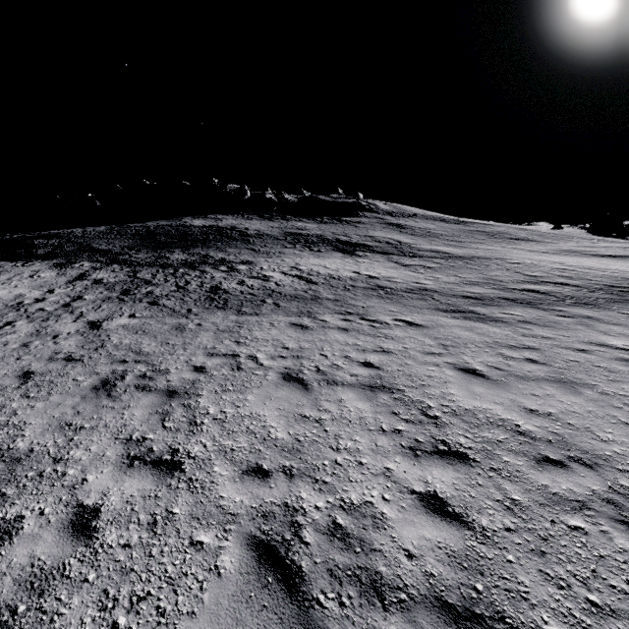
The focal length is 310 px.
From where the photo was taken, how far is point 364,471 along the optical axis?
14.1ft

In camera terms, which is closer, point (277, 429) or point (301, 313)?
point (277, 429)

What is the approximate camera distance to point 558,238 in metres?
54.6

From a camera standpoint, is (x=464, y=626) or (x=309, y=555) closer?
(x=464, y=626)

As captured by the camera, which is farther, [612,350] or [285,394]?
[612,350]

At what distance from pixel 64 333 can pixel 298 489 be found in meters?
10.7

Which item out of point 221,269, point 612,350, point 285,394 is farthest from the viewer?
point 221,269

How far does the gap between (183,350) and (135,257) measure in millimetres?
22668

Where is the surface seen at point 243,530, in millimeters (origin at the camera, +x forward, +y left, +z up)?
(3486, 790, -2391)

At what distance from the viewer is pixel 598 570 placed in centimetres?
302

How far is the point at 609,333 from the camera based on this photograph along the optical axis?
9.88 meters

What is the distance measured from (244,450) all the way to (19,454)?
3.42 metres

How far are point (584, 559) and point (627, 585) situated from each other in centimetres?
31

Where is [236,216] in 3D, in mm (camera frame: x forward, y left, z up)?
(52438, 13027, 16305)

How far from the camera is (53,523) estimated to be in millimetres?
3617

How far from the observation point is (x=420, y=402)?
602 cm

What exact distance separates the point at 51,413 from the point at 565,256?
4163cm

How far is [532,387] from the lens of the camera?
6.53m

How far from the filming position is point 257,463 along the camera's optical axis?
4488 millimetres

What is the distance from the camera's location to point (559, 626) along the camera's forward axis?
8.52ft

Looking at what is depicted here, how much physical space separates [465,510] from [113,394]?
660cm

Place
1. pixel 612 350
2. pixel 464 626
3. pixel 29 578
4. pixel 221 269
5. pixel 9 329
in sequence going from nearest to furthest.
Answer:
pixel 464 626 → pixel 29 578 → pixel 612 350 → pixel 9 329 → pixel 221 269

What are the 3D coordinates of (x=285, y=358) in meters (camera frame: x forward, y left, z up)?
(8.22, 0.76, -1.14)
